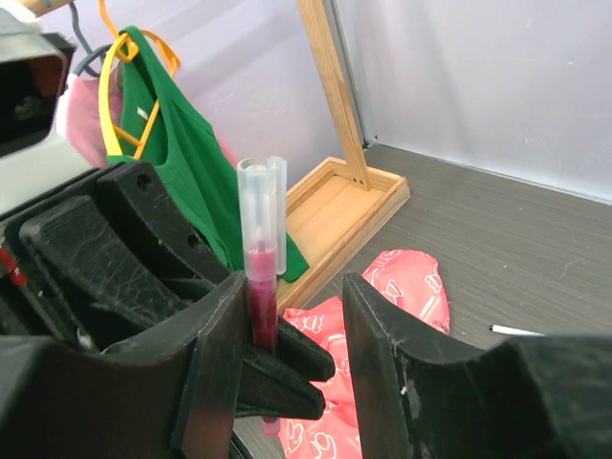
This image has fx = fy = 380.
To get my fingers lined up with the pen at pixel (262,176), which way and how far do I move sideways? (Unit: mm) Format: JSON Use signs: + is right.
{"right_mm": -9}
